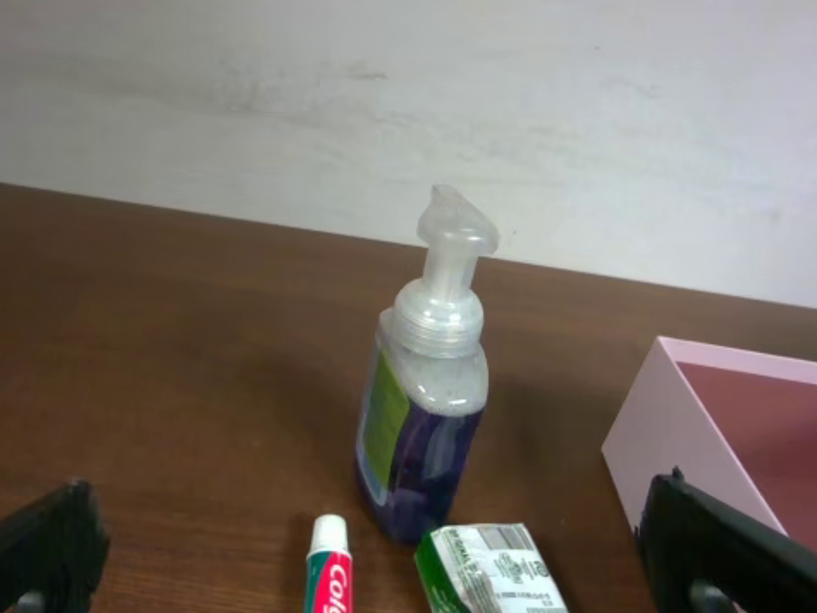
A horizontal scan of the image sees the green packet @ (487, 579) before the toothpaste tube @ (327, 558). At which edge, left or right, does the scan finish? Left
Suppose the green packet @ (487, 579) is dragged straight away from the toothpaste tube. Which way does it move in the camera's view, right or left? Right
